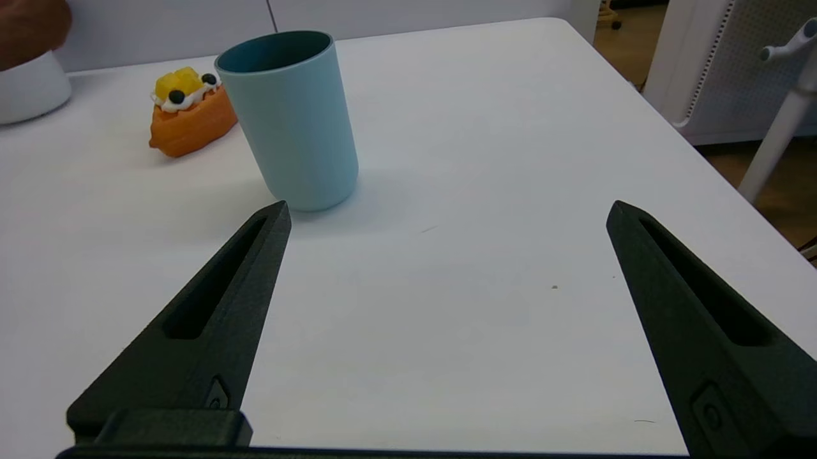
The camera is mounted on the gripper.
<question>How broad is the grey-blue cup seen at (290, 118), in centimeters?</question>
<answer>7.9 centimeters</answer>
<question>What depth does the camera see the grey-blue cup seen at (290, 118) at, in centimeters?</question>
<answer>28.9 centimeters</answer>
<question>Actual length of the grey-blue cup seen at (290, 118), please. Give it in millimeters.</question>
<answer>141 millimeters</answer>
